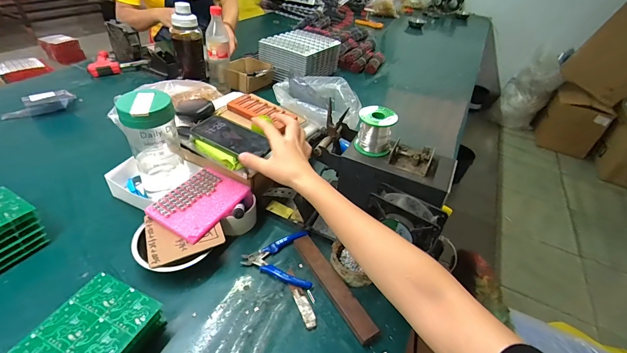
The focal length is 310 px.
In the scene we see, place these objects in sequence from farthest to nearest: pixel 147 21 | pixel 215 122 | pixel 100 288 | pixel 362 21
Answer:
1. pixel 362 21
2. pixel 147 21
3. pixel 215 122
4. pixel 100 288

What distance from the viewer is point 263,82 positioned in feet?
3.611

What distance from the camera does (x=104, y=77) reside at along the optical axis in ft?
3.473

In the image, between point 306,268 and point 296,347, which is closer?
point 296,347

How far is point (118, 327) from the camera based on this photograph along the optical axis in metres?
0.376

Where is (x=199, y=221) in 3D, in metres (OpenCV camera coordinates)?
(-0.187, 0.074, 0.509)

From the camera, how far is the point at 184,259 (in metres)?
0.476

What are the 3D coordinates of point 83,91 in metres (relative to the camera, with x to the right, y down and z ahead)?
(-0.739, -0.272, 0.996)

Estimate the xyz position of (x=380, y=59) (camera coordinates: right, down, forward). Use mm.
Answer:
(322, -563, 1500)

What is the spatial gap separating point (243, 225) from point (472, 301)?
0.385 m

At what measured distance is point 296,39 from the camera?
1.212 m

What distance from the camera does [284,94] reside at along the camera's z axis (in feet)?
2.428

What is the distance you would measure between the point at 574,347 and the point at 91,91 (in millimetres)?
1583

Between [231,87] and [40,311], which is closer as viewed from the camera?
[40,311]

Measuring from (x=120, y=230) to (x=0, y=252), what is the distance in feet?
0.517

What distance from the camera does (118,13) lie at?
4.326 feet

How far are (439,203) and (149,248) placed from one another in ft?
1.518

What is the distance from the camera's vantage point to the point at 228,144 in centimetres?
55.1

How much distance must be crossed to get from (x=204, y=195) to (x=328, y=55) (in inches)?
35.89

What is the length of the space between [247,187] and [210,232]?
10.9 cm

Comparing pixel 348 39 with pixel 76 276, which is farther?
pixel 348 39

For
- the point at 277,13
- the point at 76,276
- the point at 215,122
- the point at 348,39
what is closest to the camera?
the point at 76,276

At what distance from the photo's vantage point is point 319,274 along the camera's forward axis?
50.3 cm
